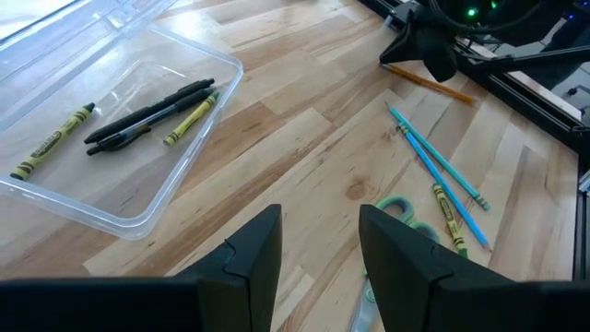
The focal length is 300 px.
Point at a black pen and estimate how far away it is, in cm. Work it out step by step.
Location: (150, 110)
Edge pixels: (84, 142), (212, 79)
Size in the image = sqrt((212 - 84)^2 + (142 - 79)^2) = 143 px
Actual size ≈ 14.1 cm
Distance = focal length * actual size / size in the image = 300 * 14.1 / 143 = 29.6 cm
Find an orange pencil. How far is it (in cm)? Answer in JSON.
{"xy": [455, 96], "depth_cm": 50.3}
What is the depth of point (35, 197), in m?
0.221
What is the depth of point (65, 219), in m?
0.219
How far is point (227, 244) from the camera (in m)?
0.074
